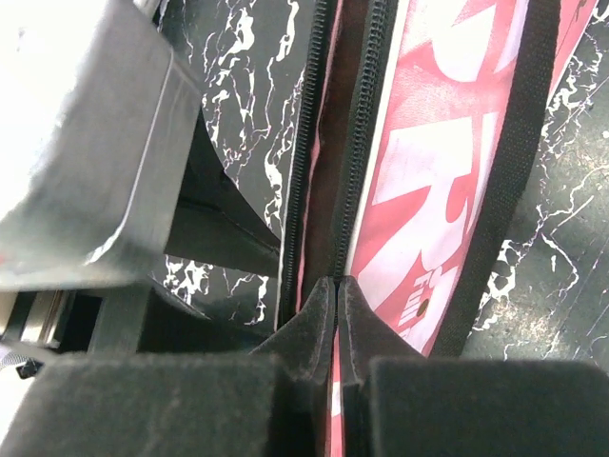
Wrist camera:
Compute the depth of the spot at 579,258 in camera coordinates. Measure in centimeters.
25.5 cm

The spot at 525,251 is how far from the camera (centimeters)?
27.4 cm

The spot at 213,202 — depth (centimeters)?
15.3 cm

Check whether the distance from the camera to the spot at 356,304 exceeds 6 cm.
Yes

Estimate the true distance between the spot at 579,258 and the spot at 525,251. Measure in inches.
1.3 in

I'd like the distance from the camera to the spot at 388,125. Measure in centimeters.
13.2 cm

